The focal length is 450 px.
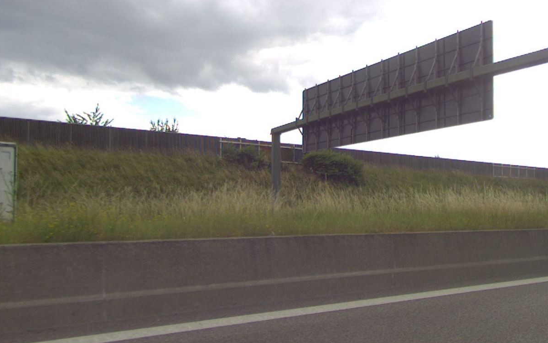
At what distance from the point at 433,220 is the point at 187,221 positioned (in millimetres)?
5421

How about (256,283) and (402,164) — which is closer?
(256,283)

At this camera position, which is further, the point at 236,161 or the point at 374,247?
the point at 236,161

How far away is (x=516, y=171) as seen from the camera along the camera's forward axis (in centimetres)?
6787

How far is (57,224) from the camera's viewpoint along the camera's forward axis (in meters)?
5.63

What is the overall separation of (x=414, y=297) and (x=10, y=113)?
3424 cm

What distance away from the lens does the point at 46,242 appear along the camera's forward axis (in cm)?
505

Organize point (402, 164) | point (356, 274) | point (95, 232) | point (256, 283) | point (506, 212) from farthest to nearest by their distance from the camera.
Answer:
point (402, 164) > point (506, 212) > point (356, 274) > point (256, 283) > point (95, 232)

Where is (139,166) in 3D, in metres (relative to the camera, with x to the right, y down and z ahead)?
(-10.27, -0.32, 33.97)

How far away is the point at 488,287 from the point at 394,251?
5.35ft

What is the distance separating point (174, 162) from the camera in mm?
36892

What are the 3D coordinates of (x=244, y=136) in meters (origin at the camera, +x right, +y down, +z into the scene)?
(-2.89, -3.17, 43.19)

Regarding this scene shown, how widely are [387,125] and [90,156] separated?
21.7 m

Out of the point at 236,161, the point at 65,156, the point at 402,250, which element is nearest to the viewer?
the point at 402,250

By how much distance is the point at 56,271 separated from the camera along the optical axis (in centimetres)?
507

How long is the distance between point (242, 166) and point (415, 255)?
107ft

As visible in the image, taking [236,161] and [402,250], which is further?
[236,161]

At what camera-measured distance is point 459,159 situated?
6083cm

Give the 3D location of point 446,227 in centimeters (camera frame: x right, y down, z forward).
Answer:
(338, 107, 893)

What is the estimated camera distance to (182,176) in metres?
35.3

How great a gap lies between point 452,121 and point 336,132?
26.7 feet

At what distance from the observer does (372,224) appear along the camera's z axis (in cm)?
857

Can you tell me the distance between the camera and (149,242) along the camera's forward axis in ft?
18.7
